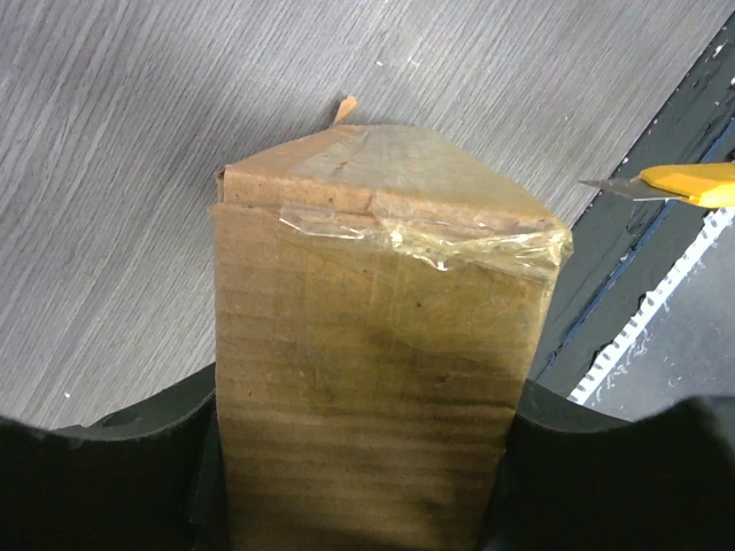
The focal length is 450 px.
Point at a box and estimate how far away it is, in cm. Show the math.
Position in the image: (386, 269)
Edges: (217, 338), (538, 338)
Size in the image = 538 - 217 = 321 px
Real size ≈ 5.1 cm
Depth = focal length × real size / size in the image = 450 × 5.1 / 321 = 7.1 cm
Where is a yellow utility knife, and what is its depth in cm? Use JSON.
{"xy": [703, 184], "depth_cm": 13.1}
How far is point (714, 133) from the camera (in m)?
0.317
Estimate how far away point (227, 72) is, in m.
0.208
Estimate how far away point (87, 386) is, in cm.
23.9
